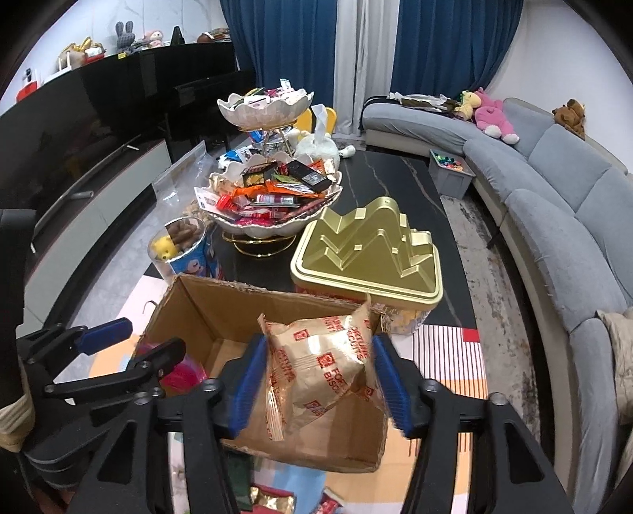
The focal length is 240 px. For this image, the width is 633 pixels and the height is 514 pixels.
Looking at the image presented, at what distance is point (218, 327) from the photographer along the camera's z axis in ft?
1.049

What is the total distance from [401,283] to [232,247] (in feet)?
1.159

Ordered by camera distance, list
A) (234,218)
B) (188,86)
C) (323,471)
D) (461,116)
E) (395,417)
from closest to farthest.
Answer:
(395,417)
(323,471)
(234,218)
(188,86)
(461,116)

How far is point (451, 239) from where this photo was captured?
20.84 inches

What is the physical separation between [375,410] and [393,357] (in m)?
0.132

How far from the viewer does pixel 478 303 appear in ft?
2.872

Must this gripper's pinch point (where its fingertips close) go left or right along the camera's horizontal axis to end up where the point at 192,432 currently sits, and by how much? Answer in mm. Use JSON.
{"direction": "left", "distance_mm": 37}

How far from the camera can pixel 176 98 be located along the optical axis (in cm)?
102.0

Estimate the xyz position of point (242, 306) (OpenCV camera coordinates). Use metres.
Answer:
(-0.087, 0.038, 0.262)

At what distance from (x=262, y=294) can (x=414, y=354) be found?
257 millimetres

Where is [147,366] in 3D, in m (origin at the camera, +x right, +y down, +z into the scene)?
(-0.093, 0.051, 0.100)

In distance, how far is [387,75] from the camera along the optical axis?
1698mm

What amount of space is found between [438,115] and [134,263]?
2.240 m

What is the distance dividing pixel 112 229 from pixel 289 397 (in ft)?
4.806

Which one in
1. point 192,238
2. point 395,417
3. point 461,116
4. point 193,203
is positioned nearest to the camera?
point 395,417

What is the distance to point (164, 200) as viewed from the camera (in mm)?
405

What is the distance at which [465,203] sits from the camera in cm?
138.0

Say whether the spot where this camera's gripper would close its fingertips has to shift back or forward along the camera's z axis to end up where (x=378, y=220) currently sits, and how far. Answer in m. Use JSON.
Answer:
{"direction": "forward", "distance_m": 0.143}

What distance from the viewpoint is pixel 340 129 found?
212.7 cm

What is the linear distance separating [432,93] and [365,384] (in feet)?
8.656

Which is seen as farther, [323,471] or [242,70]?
[242,70]

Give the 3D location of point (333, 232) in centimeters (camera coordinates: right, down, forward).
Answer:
(1.7, -5.0, 30.0)

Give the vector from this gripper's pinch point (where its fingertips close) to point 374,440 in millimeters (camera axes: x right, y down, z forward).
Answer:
(44, 105, 38)

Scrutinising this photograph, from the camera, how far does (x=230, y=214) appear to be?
1.346ft

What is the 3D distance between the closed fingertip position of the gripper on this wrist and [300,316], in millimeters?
129

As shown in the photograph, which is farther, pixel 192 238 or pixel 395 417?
pixel 192 238
